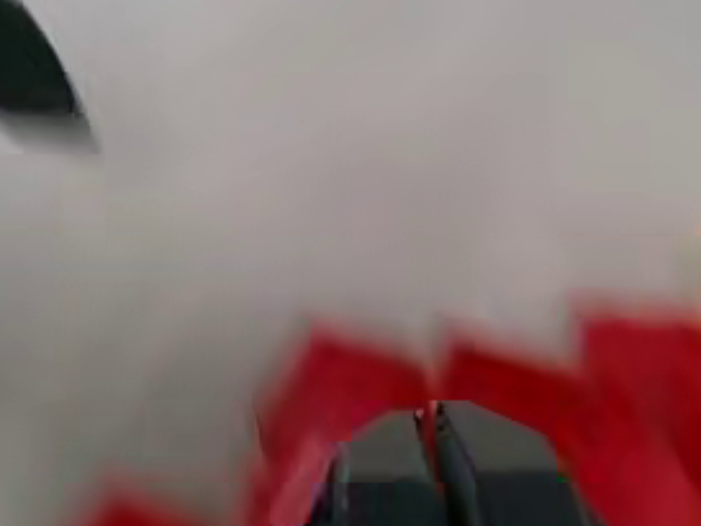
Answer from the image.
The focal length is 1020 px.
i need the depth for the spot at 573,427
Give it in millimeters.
Maybe 188 millimeters.
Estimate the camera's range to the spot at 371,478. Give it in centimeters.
7.4 centimeters or so.
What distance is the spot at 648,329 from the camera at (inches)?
8.5 inches.
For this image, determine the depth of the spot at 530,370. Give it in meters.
It's roughly 0.203 meters from the lens.
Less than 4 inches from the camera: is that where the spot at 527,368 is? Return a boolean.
false
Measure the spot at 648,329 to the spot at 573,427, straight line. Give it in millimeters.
approx 39 millimeters
